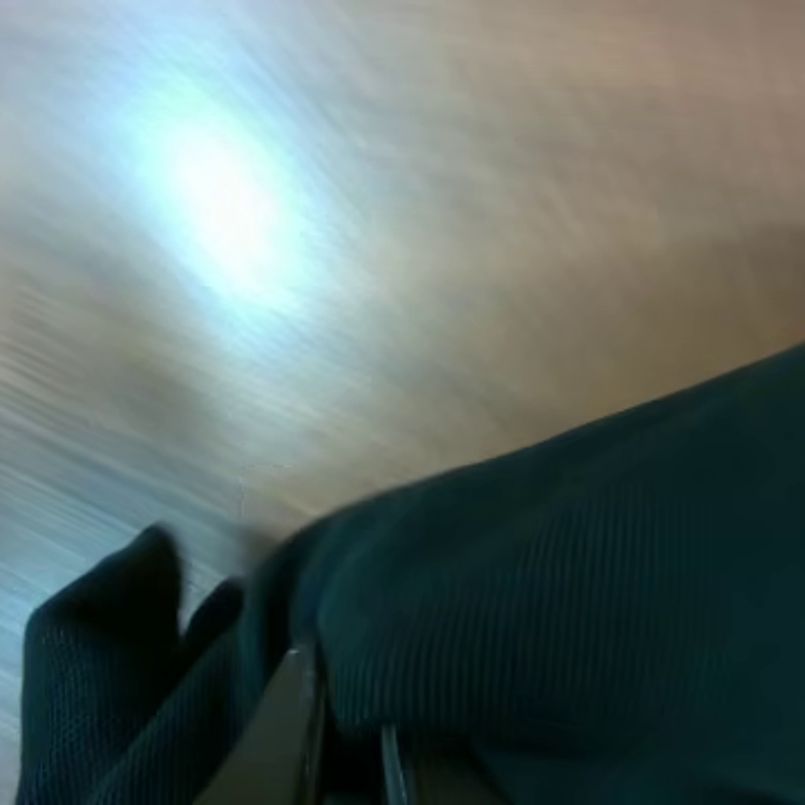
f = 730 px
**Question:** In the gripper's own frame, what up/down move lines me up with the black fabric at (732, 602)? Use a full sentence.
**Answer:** The up/down offset of the black fabric at (732, 602) from the tool axis, in the tool frame, is 0.022 m down.

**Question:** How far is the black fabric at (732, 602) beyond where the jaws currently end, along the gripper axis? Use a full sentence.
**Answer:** In the gripper's forward direction, the gap from the tips to the black fabric at (732, 602) measures 0.038 m.

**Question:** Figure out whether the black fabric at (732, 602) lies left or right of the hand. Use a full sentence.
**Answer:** For alignment with the black fabric at (732, 602), the direction of travel is right.

